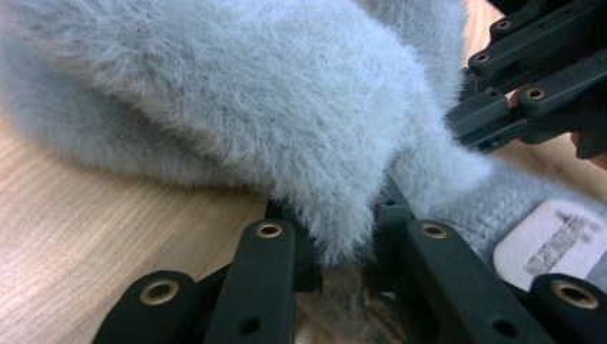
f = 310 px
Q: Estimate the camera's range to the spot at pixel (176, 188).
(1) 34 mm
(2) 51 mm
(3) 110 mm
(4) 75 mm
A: 3
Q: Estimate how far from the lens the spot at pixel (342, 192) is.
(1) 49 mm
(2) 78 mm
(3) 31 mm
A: 2
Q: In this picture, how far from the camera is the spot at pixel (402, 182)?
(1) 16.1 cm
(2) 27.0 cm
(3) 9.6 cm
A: 3
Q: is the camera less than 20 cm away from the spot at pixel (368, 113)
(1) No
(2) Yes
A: 2
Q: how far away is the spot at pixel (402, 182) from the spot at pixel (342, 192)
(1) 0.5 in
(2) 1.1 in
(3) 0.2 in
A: 2
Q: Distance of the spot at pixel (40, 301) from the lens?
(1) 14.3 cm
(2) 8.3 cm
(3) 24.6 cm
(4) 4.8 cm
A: 2
